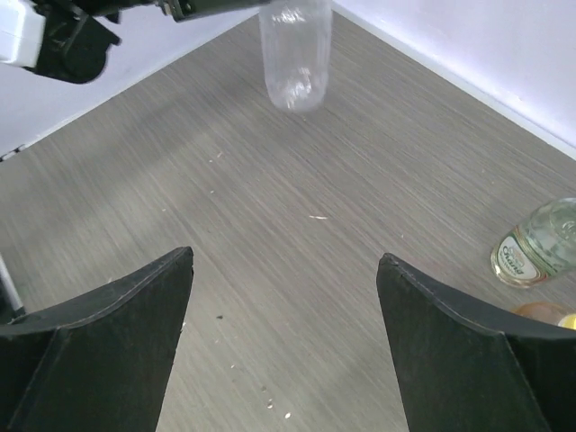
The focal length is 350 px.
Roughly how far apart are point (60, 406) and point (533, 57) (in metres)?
0.632

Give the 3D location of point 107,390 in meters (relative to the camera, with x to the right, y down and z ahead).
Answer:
(-0.042, 0.041, 0.081)

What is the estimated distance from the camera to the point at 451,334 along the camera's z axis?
0.081 meters

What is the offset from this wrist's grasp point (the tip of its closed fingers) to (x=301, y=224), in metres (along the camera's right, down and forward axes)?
(0.019, -0.006, 0.328)

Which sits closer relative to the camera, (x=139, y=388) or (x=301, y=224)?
(x=139, y=388)

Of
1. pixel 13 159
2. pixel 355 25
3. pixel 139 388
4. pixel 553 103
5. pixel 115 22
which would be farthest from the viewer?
pixel 355 25

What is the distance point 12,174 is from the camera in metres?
0.562

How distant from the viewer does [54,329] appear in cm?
6.4

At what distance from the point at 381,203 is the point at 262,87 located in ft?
0.958

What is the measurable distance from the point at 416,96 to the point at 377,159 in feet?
0.467

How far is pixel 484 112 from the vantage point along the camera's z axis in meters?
0.539

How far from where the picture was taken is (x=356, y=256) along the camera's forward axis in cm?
45.0

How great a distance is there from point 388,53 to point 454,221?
0.336 metres

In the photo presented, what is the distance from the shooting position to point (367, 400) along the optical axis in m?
0.374

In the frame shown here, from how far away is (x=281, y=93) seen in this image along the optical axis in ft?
1.152

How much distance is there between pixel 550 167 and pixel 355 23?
1.379 ft

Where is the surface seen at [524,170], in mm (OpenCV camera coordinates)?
(327, -63, 486)

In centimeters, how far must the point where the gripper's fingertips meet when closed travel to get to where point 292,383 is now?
29.2

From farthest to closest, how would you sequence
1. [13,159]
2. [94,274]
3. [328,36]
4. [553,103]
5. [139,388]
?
[13,159], [553,103], [94,274], [328,36], [139,388]

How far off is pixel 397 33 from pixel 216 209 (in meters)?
0.463

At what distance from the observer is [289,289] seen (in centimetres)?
43.8

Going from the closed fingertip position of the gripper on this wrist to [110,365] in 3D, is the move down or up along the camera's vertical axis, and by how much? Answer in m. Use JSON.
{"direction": "down", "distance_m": 0.017}

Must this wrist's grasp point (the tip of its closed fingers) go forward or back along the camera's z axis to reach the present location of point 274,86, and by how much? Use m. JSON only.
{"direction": "forward", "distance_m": 0.202}

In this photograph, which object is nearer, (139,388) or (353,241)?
(139,388)

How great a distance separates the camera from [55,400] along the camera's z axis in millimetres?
65

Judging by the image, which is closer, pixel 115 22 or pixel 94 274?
pixel 115 22

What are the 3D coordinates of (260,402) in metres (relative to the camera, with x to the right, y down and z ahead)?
(-0.031, 0.204, 0.382)
